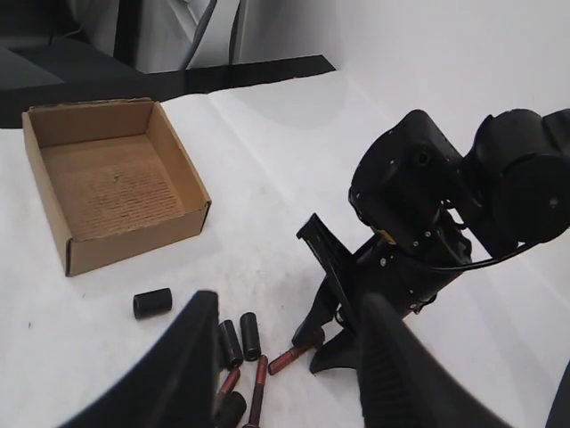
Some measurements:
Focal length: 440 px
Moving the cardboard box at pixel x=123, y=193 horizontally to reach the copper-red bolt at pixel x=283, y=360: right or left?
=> Right.
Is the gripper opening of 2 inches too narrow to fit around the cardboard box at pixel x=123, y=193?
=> Yes.
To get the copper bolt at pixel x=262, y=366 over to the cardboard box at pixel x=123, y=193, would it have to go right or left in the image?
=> Left.
